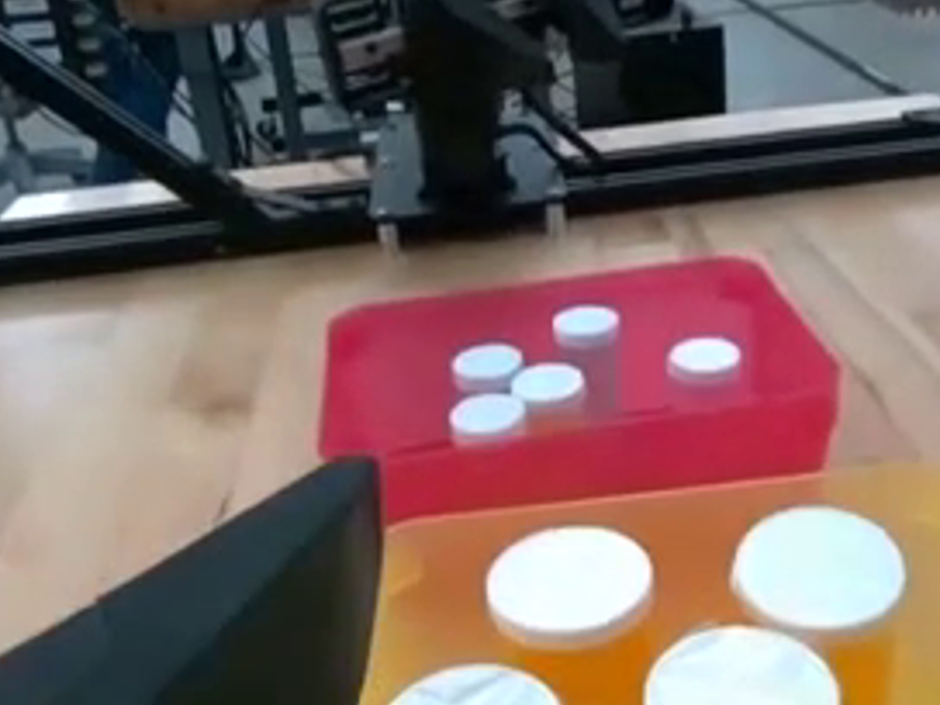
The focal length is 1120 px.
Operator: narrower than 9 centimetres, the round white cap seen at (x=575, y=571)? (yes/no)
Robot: yes
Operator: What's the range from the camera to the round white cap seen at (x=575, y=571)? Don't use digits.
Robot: thirty-one centimetres
